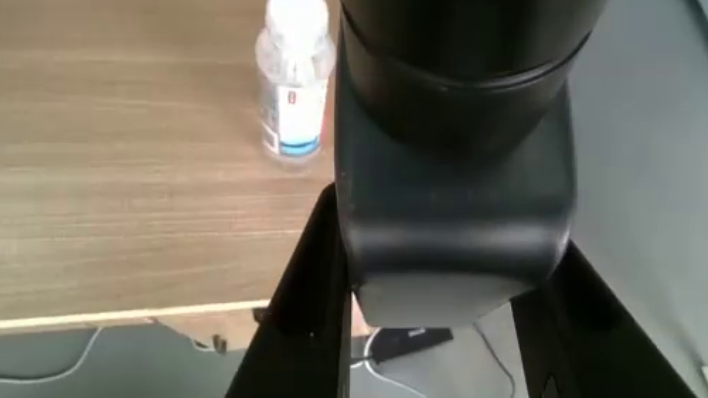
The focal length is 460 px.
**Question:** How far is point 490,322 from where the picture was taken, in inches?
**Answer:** 45.3

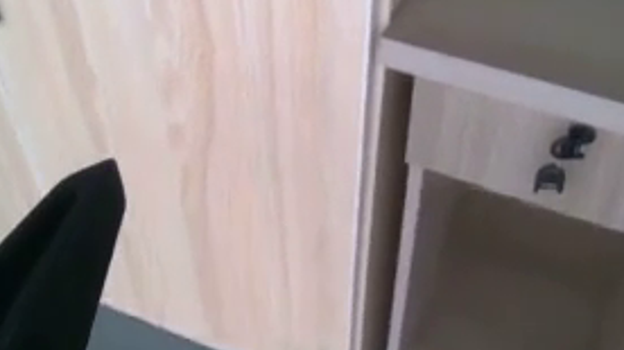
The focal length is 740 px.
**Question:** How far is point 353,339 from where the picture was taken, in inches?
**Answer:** 34.6

